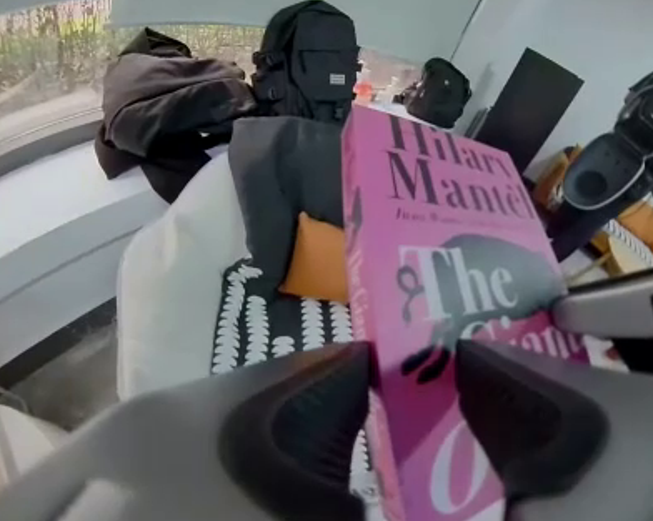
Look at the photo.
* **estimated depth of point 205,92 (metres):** 0.51
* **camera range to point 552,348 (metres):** 0.11
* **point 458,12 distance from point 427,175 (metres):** 1.66
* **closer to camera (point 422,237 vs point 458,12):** point 422,237
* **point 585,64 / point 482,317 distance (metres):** 2.75
